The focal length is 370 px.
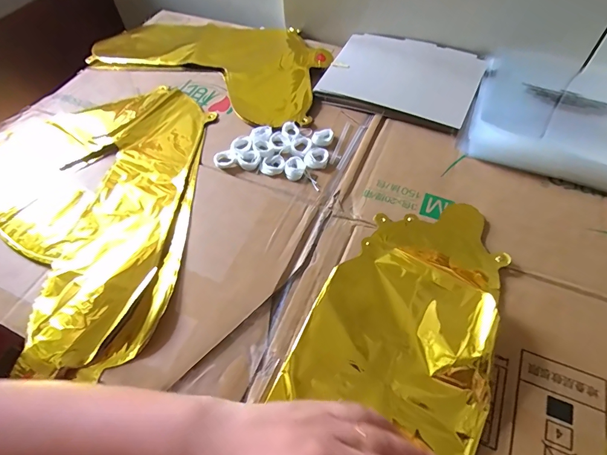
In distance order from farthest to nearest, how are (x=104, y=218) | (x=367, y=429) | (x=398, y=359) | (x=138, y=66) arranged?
1. (x=138, y=66)
2. (x=104, y=218)
3. (x=398, y=359)
4. (x=367, y=429)

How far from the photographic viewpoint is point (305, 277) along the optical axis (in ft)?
1.206

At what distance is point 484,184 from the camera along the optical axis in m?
0.430

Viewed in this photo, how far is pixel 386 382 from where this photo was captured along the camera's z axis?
30.9 centimetres

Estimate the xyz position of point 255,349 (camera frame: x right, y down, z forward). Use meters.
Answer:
(-0.044, 0.111, 0.335)

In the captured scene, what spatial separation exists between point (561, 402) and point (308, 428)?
21.7cm

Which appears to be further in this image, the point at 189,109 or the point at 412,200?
the point at 189,109

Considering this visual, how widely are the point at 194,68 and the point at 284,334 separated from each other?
462 millimetres

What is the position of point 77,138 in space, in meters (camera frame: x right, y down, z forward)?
(-0.306, -0.121, 0.496)

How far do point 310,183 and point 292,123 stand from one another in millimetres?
104

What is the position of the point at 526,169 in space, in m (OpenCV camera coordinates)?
(0.268, -0.070, 0.446)

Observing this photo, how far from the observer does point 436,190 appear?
0.427 metres

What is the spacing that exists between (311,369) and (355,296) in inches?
2.96

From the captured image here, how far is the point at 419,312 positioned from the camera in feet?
1.083

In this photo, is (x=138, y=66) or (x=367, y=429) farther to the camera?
(x=138, y=66)

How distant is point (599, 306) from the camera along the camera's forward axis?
1.114 feet

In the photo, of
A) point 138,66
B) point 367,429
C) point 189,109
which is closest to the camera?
point 367,429

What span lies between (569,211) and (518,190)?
0.054 meters

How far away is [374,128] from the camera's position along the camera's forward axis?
496 mm

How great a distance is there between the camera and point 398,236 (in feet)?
1.262

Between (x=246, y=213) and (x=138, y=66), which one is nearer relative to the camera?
(x=246, y=213)

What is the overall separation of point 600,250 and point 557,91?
0.240m

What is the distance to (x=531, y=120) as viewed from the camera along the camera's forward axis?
46.1 cm
